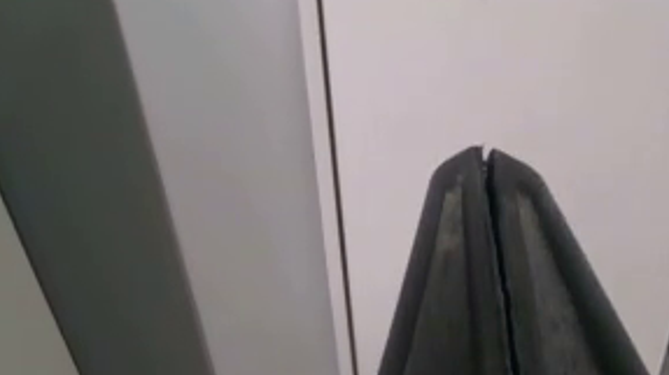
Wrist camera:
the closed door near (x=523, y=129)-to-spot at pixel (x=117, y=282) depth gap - 7.2 in
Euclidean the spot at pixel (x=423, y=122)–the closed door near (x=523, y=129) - 2.3 in
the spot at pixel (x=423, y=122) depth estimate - 16.4 in
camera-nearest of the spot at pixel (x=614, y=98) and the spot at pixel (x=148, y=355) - the spot at pixel (x=614, y=98)
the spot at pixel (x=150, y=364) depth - 26.9 in
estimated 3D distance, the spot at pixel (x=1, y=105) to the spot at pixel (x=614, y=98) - 12.9 in
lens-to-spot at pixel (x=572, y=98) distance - 16.4 in
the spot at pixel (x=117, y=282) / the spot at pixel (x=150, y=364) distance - 4.3 in
